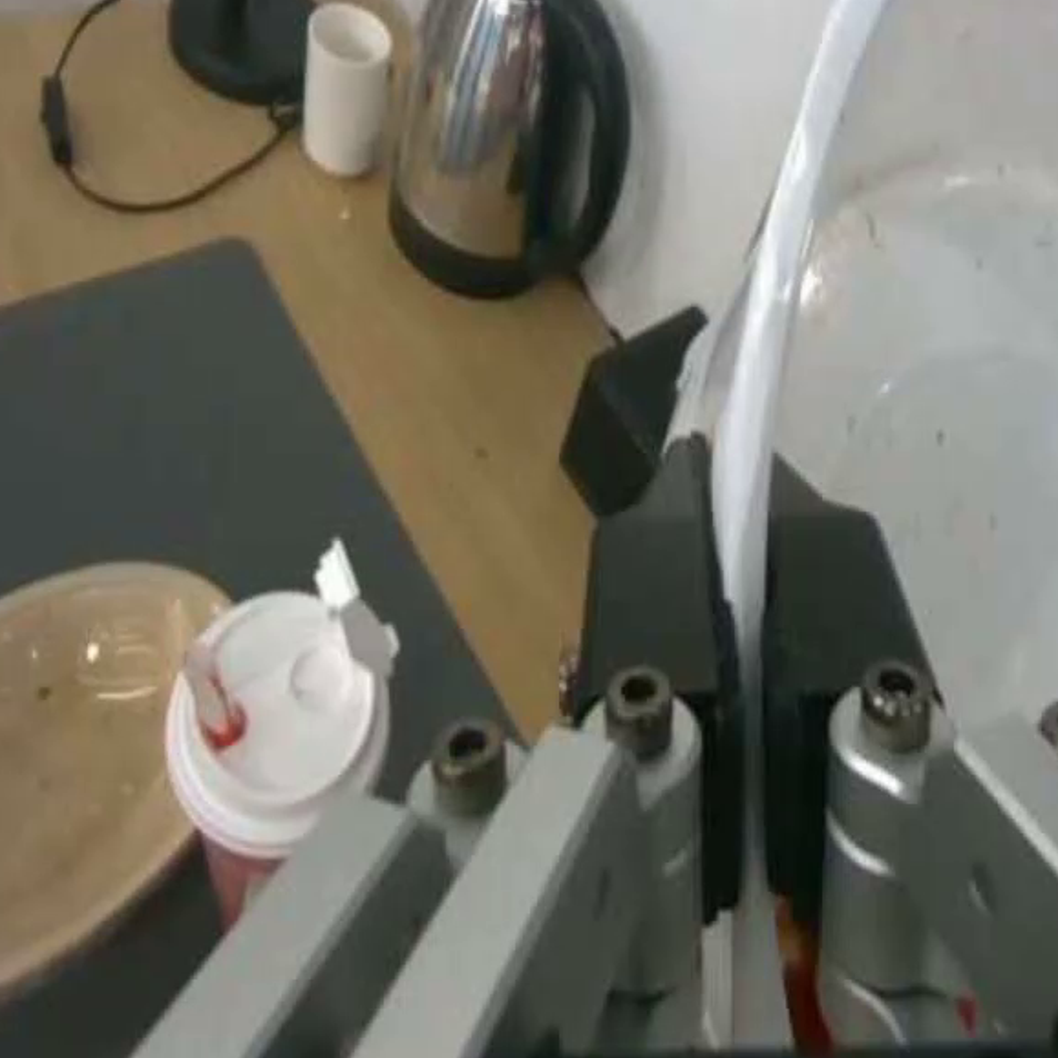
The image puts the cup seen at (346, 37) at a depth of 77.9 centimetres.
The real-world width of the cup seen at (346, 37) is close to 7.0 centimetres.
